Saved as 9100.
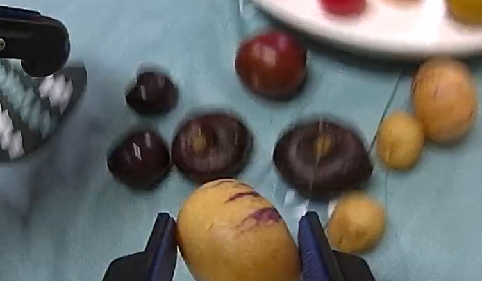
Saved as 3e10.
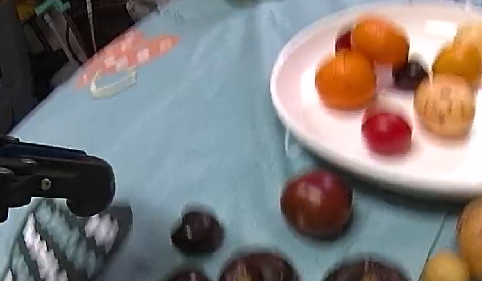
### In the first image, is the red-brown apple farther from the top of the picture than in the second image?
No

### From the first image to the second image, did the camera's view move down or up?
Up

